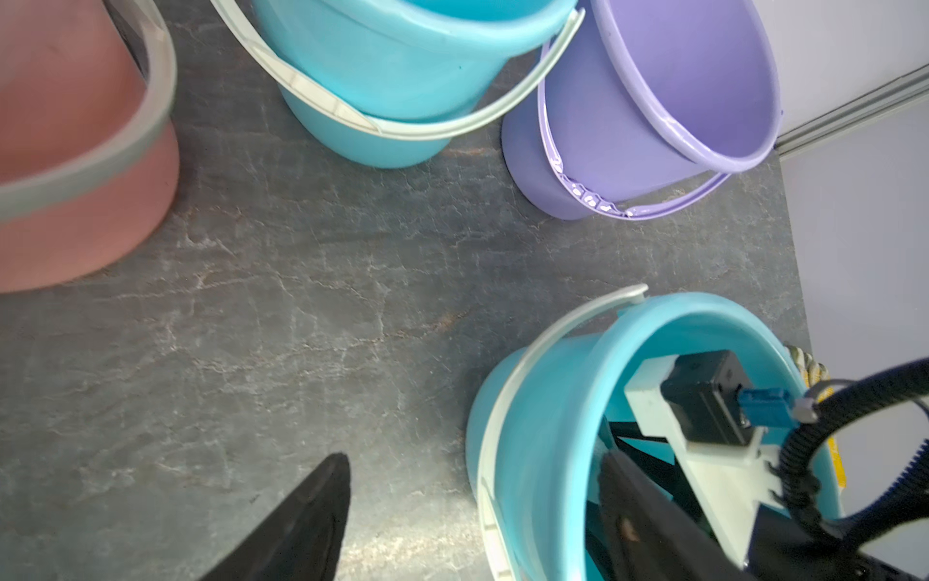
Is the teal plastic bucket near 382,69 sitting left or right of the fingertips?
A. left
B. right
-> A
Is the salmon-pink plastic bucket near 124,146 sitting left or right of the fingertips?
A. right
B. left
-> B
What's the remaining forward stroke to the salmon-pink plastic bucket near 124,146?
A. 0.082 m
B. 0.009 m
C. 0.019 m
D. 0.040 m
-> A
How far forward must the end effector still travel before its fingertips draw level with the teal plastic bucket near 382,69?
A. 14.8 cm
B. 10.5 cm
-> A
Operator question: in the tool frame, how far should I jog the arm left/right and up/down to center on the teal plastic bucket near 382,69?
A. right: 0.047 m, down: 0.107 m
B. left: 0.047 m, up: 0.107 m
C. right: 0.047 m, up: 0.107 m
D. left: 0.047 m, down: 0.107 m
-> B
